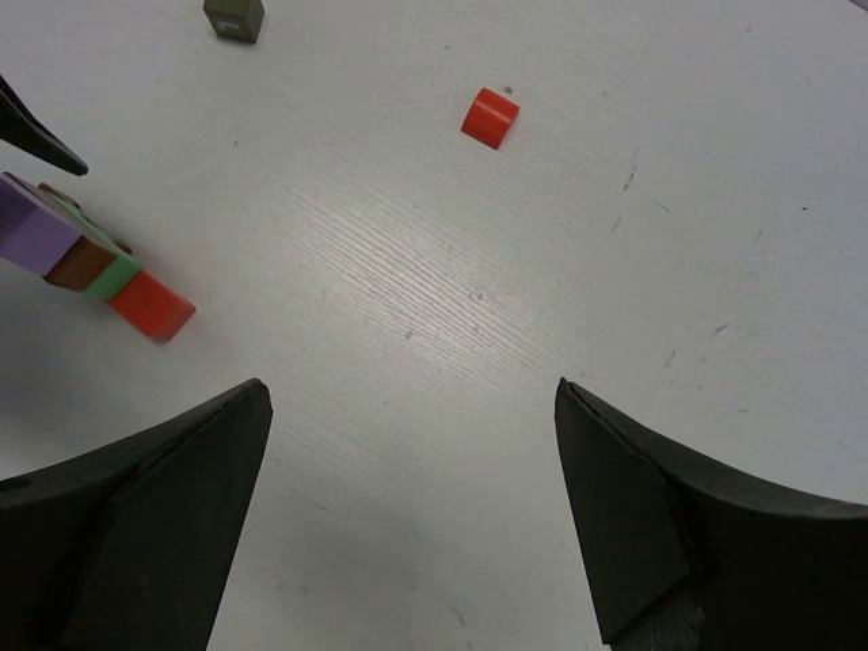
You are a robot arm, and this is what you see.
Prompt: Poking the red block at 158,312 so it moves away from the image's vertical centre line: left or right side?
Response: Right.

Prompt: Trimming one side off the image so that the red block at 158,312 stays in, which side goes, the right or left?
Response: Right.

